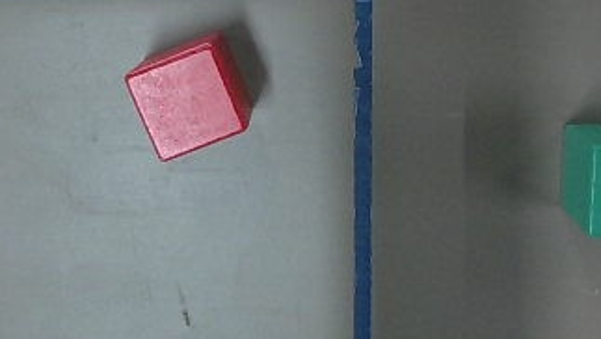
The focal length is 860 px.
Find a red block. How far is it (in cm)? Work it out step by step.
Position in the image: (190, 92)
Opposite edges: (142, 116), (240, 77)
Span in pixels = sqrt((240 - 142)^2 + (116 - 77)^2) = 105 px
Real span: about 5.4 cm
Depth = focal length * real span / span in pixels = 860 * 5.4 / 105 = 44.2 cm
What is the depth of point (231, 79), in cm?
44.6
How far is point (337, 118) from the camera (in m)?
0.483
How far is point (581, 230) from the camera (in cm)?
49.0
